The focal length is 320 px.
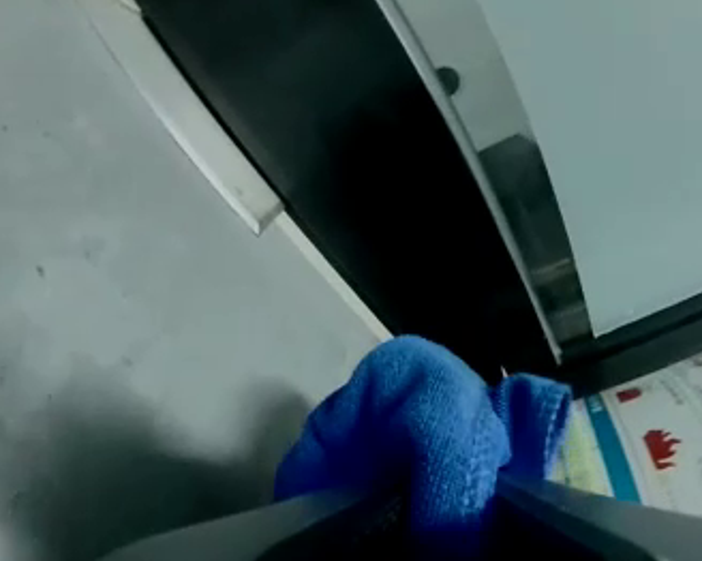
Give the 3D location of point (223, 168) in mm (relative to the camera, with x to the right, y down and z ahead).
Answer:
(-107, -93, 274)

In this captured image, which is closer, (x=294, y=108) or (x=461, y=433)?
(x=461, y=433)

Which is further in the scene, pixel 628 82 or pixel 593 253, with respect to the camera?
pixel 593 253

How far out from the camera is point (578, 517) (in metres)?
0.043

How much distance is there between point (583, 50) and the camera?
180 millimetres

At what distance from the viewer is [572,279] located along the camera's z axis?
0.292 m

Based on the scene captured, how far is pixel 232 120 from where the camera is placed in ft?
0.912

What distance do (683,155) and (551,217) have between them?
0.144 metres

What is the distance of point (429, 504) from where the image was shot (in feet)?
0.238

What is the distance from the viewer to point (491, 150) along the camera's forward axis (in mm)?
252

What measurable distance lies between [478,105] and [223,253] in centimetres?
22.4

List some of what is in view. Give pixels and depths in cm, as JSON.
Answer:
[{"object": "bunched blue cloth", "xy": [416, 431], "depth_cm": 8.2}]

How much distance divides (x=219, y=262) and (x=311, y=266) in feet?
0.336

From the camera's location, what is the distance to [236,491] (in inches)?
6.37

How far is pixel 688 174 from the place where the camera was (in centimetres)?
19.1

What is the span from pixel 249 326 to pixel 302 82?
0.187 m

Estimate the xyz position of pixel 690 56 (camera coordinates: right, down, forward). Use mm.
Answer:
(248, -200, 143)

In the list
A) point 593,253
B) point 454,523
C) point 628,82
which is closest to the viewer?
point 454,523
